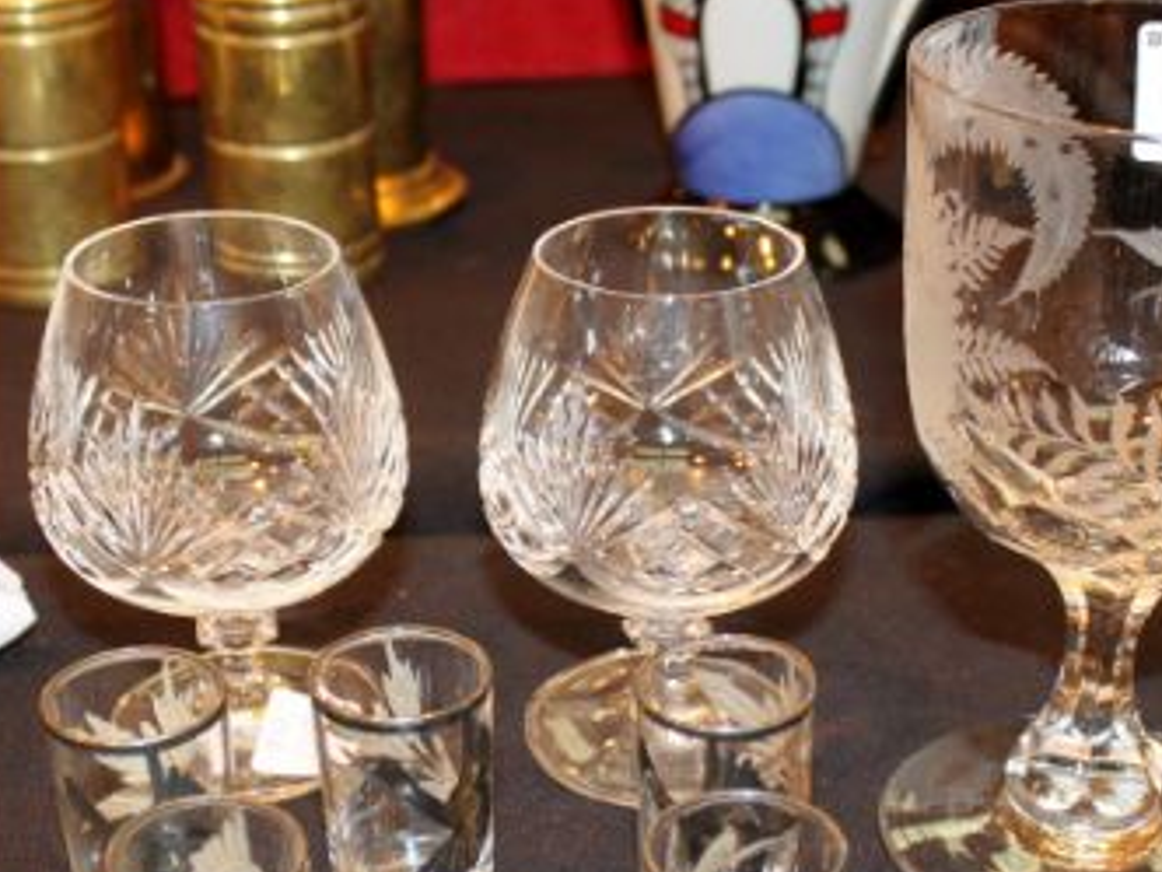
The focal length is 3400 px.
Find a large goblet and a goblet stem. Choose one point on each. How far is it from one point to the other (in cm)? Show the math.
Large goblet: at (1135, 407), depth ≈ 66.7 cm
Goblet stem: at (1090, 740), depth ≈ 72.0 cm
Difference in the image plane ≈ 6.7 cm
Depth difference = 72.0 − 66.7 = 5.3 cm
Straight-line distance = √(difference in the image plane² + depth difference²) = √(6.7² + 5.3²) = 8.5 cm
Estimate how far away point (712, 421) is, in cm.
71.5
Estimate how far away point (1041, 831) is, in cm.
71.5
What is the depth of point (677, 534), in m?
0.713
